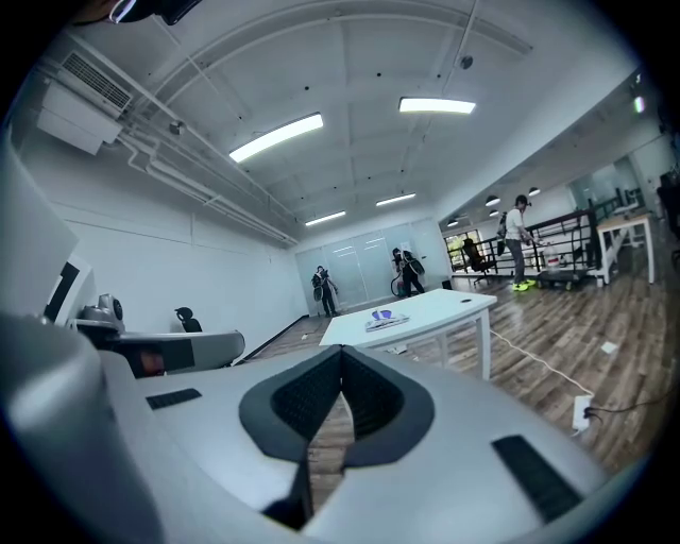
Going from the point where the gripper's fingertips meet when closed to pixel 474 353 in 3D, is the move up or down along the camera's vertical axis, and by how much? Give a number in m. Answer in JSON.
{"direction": "down", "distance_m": 0.757}

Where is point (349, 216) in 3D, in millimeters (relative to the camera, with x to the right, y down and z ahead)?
(263, -1935, 5535)

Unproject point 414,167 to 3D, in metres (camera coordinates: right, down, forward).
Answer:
(2.189, -3.088, 4.071)

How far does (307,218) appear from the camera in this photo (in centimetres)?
549.3

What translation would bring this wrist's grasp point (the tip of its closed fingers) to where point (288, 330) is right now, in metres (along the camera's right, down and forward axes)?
(-1.449, 1.606, 4.014)

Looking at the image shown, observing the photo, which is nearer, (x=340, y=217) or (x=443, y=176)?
(x=443, y=176)

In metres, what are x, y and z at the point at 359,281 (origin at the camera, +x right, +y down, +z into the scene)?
(0.615, 0.361, 5.434)

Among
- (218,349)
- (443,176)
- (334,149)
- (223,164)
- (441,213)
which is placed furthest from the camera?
(441,213)

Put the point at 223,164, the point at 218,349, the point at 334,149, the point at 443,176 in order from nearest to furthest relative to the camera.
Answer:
the point at 218,349, the point at 223,164, the point at 334,149, the point at 443,176

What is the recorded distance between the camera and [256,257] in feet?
12.299

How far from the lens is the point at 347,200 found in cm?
521.0

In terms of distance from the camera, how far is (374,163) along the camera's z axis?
371.1 cm

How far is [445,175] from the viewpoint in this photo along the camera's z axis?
12.670 ft

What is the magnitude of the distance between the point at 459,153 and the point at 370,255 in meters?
3.987

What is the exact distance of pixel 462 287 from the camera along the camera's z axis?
359.0cm

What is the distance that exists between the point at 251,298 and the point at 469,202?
5.955 metres

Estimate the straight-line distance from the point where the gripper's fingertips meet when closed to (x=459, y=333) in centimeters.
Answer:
226.1

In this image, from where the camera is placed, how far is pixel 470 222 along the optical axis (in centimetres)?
484.7

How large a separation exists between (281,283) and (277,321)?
1.179m

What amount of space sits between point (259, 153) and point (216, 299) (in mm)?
2822

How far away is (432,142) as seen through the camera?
303.1 centimetres

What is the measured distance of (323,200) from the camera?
462.9 cm

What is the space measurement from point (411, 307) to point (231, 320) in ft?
9.578

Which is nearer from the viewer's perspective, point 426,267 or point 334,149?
point 334,149

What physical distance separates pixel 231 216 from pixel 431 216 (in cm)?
595.3

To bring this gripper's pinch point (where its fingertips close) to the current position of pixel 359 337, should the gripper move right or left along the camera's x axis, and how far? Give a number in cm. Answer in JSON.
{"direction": "right", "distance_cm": 9.1}

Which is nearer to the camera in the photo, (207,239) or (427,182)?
(207,239)
